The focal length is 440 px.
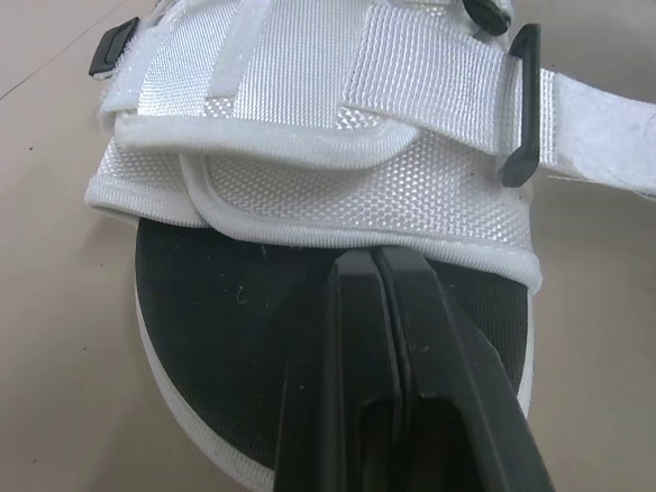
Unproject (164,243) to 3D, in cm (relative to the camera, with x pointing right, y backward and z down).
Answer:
(-4.3, -11.7, -0.1)

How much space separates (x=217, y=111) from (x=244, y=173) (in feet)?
0.05

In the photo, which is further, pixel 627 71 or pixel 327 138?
pixel 627 71

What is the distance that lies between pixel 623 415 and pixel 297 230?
82 mm

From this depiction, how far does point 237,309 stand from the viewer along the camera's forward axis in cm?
10.3

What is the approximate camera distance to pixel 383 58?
9.6cm

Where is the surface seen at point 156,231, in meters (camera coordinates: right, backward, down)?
(-0.046, -0.120, -0.004)

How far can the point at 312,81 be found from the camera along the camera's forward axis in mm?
93

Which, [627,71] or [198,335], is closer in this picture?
[198,335]

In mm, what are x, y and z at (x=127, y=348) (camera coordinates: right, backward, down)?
(-51, -113, 26)

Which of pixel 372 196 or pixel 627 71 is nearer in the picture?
pixel 372 196

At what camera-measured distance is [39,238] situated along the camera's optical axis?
14.7cm

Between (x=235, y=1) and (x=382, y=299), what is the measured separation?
0.294 feet

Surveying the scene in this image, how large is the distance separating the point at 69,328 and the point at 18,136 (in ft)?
0.41

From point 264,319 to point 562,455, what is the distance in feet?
0.23

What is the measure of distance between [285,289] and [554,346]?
6.5 cm

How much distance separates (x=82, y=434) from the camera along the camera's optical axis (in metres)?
0.10

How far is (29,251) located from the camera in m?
0.14

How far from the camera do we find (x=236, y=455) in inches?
3.52

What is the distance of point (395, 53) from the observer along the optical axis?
97 mm

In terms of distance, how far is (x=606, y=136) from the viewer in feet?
0.34
